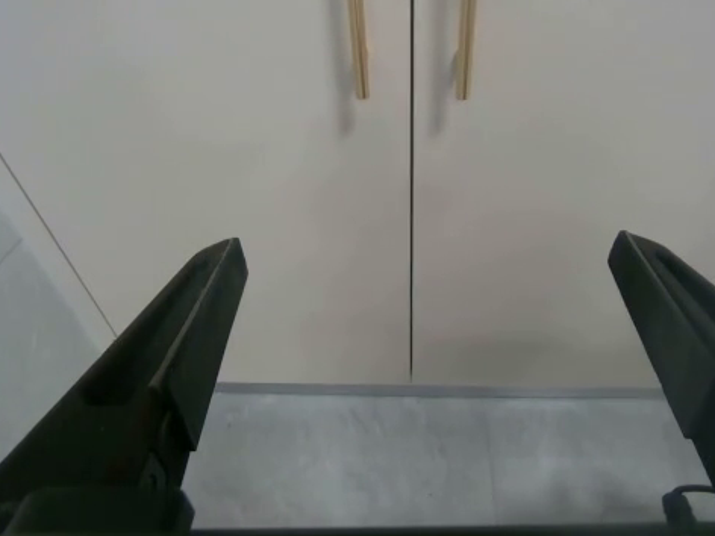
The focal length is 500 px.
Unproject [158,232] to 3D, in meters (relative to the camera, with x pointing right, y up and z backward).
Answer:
(-0.199, 0.036, -0.513)

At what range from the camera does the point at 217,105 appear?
1.334 ft

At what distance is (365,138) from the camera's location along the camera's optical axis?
1.356 feet

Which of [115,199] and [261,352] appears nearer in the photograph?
[115,199]

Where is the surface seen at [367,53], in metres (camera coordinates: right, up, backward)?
(0.008, 0.158, -0.366)

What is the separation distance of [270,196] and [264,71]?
0.11 meters

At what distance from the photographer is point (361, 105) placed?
395 millimetres

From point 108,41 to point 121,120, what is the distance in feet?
0.21

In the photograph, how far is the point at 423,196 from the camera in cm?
44.5

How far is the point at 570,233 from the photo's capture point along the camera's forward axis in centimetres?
46.5

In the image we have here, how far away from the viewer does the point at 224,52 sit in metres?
0.38

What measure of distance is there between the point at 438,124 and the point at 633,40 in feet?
0.50

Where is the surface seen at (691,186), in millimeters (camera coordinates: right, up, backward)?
(299, 73, -422)

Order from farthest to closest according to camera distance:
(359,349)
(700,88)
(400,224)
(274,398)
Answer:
1. (274,398)
2. (359,349)
3. (400,224)
4. (700,88)

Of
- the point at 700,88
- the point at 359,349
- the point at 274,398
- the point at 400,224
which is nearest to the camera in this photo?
the point at 700,88

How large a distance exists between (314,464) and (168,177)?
17.75 inches

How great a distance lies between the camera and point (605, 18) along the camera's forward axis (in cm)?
33.6

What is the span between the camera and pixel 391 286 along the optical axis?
0.53 m

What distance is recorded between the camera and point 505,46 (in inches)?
13.94

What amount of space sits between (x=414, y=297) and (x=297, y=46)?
0.28m

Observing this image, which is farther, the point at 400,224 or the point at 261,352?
the point at 261,352

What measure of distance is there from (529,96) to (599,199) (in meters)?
0.13
